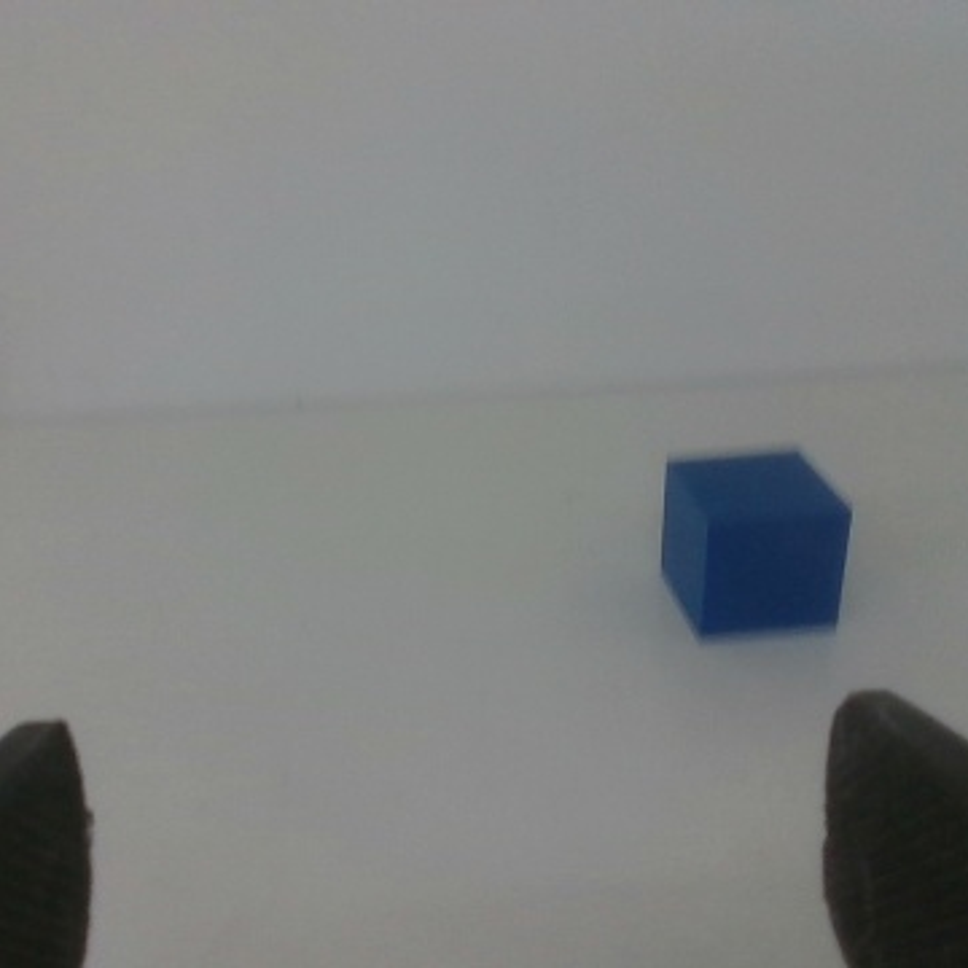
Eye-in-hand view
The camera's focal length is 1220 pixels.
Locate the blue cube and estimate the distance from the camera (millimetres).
(x=754, y=541), 424 mm

